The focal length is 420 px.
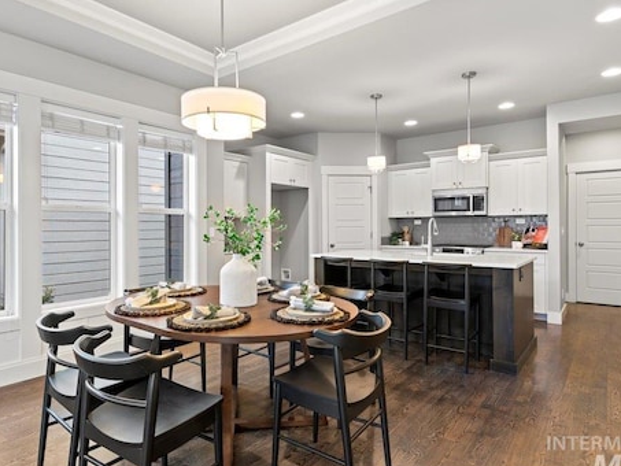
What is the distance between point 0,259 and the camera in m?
3.18

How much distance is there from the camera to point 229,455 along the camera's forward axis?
205 centimetres

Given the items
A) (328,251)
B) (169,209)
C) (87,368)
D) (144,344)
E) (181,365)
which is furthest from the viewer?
(328,251)

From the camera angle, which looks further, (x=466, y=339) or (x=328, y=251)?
(x=328, y=251)

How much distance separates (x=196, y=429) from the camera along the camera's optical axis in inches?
68.1

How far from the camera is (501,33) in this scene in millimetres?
3422

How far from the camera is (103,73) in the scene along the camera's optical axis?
3.75 meters

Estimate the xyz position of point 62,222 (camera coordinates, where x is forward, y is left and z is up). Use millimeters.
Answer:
(3570, 2229, 92)

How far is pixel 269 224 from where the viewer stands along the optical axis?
7.78 feet

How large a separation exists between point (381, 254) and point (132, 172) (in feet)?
9.06

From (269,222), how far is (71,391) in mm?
1297

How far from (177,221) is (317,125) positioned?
9.23 ft

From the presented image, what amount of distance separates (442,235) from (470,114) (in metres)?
2.02

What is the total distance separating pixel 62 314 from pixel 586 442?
309 cm

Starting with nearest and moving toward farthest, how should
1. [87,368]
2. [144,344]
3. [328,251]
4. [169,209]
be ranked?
[87,368] < [144,344] < [169,209] < [328,251]

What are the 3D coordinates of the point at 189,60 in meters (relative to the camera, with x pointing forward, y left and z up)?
(3.84, 1.15, 1.63)

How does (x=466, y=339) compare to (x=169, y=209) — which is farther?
(x=169, y=209)

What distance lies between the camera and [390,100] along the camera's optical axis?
5223mm

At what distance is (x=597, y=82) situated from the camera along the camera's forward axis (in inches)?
186

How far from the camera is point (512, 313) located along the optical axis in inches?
146

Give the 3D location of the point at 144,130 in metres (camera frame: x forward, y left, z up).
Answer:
(4.15, 1.71, 1.05)

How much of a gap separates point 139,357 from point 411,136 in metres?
6.69
